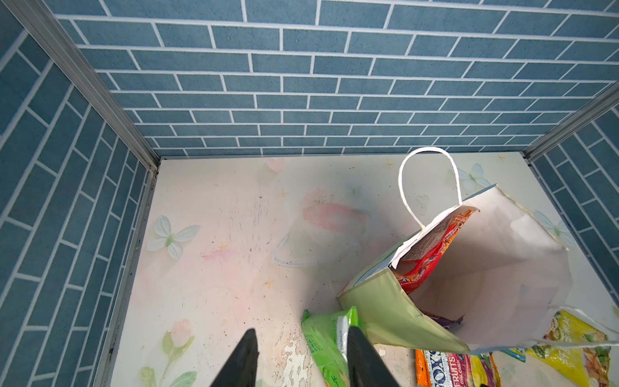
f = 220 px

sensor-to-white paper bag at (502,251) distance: 0.33 meters
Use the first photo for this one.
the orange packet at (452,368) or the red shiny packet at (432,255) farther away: The orange packet
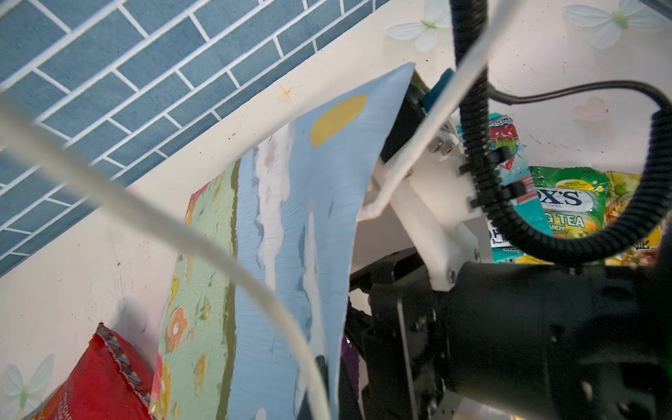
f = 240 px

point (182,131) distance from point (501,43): 0.53 meters
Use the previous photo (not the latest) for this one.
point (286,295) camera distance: 0.47 meters
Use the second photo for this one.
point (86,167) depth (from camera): 0.40 meters
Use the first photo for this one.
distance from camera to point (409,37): 0.41 meters
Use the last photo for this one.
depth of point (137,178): 0.45 meters
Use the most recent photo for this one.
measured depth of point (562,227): 0.23 meters
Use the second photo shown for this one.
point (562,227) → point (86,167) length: 0.66 meters
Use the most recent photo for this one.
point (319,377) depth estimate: 0.08 meters
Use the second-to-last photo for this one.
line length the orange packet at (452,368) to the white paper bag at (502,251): 0.23 meters
